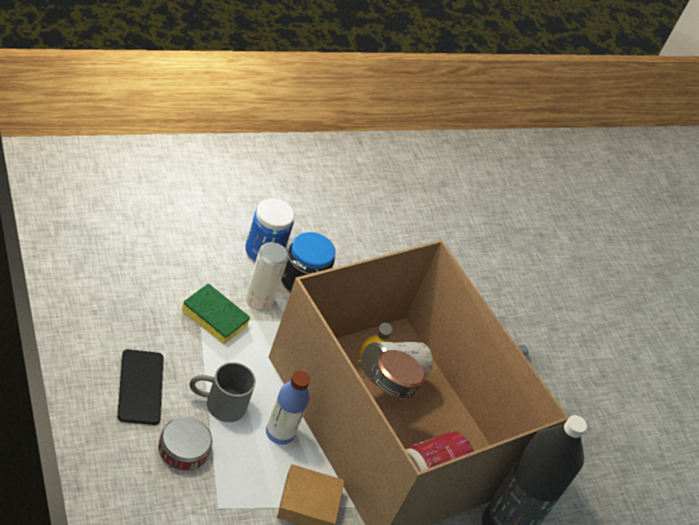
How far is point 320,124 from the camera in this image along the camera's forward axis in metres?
2.609

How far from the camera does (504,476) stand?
204.4 centimetres

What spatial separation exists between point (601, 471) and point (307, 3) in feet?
7.992

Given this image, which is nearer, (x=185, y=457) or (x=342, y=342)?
(x=185, y=457)

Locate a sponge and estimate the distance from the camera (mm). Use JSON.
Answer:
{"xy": [216, 313], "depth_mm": 2190}

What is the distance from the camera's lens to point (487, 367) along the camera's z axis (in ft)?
7.024

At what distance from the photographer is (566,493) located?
7.099ft

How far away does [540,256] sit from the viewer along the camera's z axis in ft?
8.358

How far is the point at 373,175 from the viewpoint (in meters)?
2.579

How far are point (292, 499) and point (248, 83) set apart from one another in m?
0.888

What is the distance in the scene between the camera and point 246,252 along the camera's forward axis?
7.653ft

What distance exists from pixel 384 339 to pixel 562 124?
910 mm

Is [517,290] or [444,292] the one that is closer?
[444,292]

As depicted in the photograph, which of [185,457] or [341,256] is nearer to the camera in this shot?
[185,457]

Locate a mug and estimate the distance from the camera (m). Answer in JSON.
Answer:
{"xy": [227, 391], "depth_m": 2.113}

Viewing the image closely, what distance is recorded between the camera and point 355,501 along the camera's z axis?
79.83 inches

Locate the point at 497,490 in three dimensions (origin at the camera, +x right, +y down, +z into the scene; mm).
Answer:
(251, 385, 2082)

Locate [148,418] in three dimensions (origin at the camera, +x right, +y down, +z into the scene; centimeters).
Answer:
(-33.1, 25.8, 203.3)

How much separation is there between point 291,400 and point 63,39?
213.8cm
